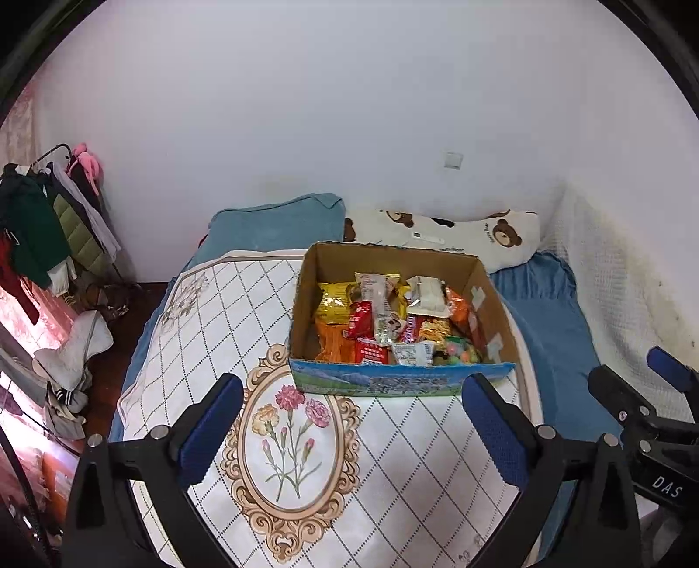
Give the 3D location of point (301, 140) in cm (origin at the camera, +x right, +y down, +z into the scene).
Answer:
(-23.2, -68.5, 104.4)

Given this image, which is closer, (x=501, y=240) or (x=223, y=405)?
(x=223, y=405)

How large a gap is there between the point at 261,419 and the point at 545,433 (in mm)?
392

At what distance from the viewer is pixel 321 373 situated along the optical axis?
1.091 ft

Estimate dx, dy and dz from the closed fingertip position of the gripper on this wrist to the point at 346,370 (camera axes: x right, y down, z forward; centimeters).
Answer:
(-0.8, 5.8, 19.0)

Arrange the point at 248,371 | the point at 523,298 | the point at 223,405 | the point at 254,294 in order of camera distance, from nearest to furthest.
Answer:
the point at 223,405
the point at 248,371
the point at 254,294
the point at 523,298

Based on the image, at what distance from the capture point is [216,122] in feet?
3.08

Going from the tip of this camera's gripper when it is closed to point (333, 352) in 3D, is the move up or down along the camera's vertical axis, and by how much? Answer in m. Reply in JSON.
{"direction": "down", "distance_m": 0.053}

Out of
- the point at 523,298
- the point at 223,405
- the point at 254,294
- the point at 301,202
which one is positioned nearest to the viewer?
the point at 223,405

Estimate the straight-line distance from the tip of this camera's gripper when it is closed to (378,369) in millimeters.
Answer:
198

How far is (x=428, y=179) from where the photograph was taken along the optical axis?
115.0cm

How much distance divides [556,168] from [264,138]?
145.8cm

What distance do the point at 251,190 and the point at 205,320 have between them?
37.81 inches

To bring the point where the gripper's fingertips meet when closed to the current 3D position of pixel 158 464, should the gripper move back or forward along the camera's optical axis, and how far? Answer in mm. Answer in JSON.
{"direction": "back", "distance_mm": 82}

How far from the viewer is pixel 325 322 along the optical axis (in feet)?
1.53

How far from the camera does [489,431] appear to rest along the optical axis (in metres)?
0.08

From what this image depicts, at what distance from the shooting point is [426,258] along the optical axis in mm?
494

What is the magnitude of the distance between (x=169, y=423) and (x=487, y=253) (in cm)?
124.5

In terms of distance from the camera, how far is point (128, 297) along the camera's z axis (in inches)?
61.74

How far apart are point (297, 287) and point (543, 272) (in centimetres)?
122.2

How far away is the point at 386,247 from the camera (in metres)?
0.48

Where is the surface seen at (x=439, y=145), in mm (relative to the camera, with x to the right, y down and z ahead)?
(386, -668, 1029)

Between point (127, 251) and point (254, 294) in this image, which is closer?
point (254, 294)

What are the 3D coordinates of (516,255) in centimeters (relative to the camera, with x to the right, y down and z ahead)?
(75.9, -18.1, 108.0)

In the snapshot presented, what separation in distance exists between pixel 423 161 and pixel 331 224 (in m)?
0.52

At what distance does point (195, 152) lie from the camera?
1.03 m

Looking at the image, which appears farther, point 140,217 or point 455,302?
point 140,217
